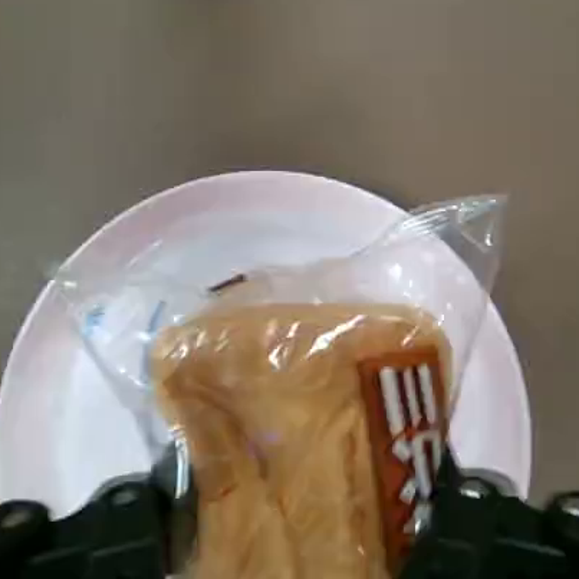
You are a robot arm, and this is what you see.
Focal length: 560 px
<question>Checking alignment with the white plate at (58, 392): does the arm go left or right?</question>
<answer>left</answer>
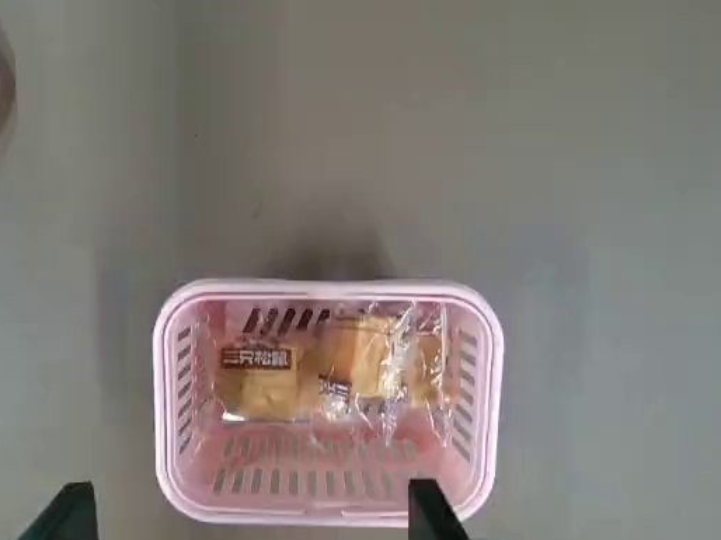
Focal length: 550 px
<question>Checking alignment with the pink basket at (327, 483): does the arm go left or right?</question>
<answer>right</answer>
